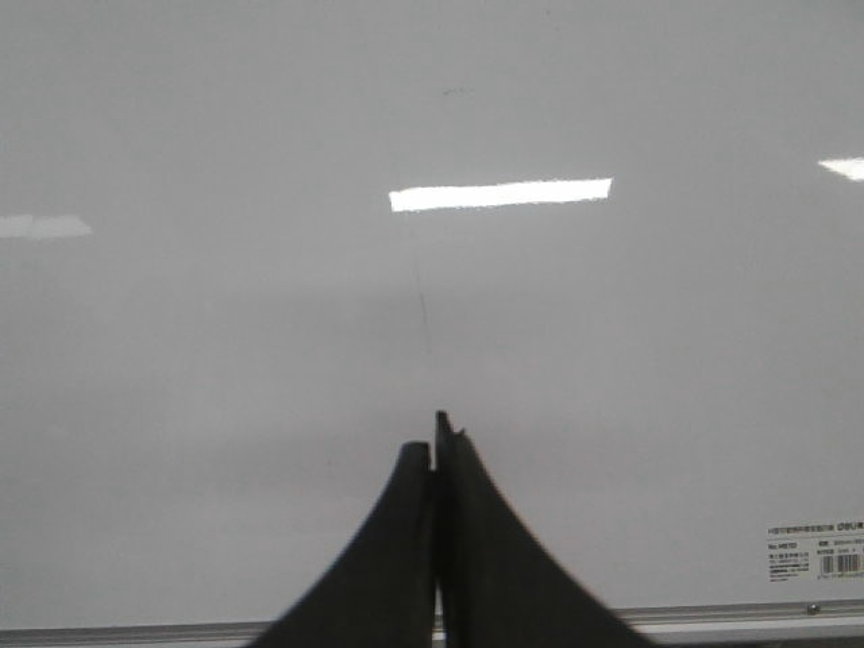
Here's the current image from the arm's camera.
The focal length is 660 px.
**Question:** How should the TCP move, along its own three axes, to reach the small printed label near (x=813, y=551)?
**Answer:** right 177 millimetres / down 147 millimetres / forward 159 millimetres

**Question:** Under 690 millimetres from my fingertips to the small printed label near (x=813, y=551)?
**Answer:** yes

